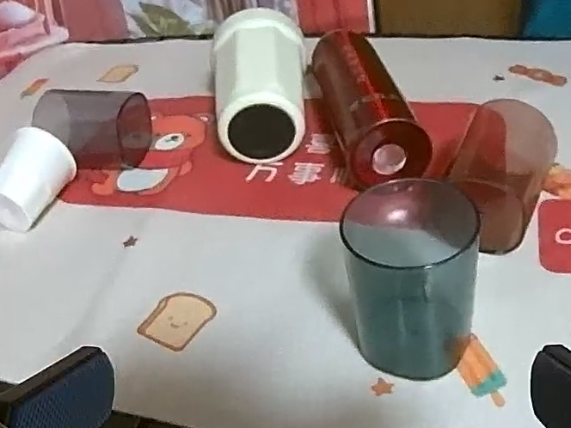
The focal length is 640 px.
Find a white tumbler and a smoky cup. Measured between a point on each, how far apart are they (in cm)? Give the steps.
White tumbler: at (259, 97), depth ~ 48.4 cm
Smoky cup: at (91, 130), depth ~ 50.7 cm
Gap in the image plane ~ 14.6 cm
Depth gap = 50.7 - 48.4 = 2.3 cm
Distance = sqrt(gap in the image plane**2 + depth gap**2) = sqrt(14.6**2 + 2.3**2) = 14.8 cm
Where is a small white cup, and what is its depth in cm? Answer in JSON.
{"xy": [31, 179], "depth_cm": 47.0}
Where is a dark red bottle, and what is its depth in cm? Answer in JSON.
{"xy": [371, 113], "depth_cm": 45.9}
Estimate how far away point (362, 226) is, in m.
0.322
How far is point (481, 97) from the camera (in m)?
0.575
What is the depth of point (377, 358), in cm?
34.2
